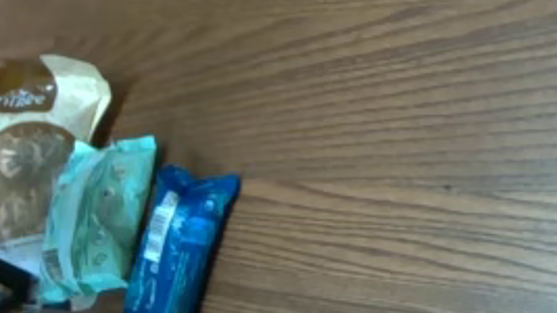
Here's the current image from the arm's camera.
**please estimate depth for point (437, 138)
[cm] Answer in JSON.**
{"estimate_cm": 41.2}

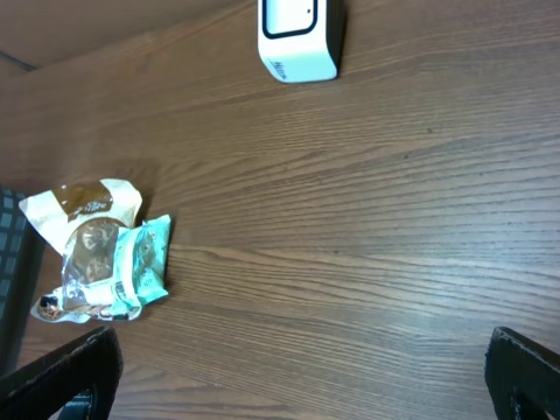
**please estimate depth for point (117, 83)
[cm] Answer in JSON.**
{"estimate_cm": 68.5}

